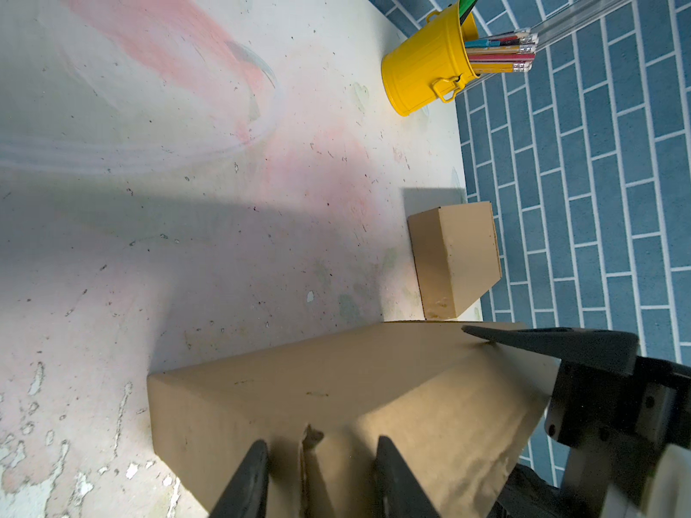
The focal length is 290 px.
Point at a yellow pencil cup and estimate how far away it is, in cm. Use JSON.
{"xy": [426, 69], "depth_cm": 42.0}
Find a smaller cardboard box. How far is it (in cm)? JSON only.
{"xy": [452, 232], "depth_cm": 46.6}
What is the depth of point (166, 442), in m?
0.180
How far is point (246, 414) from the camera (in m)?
0.112
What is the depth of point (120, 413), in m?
0.190
